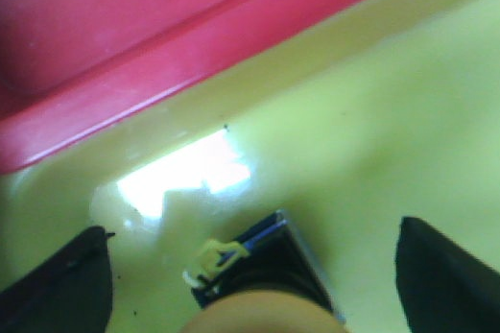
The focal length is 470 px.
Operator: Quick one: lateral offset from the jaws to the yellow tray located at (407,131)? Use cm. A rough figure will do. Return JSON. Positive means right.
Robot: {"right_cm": 5}
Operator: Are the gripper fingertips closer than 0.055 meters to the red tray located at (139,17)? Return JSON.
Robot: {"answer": false}
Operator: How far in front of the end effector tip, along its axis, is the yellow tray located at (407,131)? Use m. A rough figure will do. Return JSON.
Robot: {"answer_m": 0.04}
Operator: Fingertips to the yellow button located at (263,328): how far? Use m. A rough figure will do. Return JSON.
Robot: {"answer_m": 0.04}
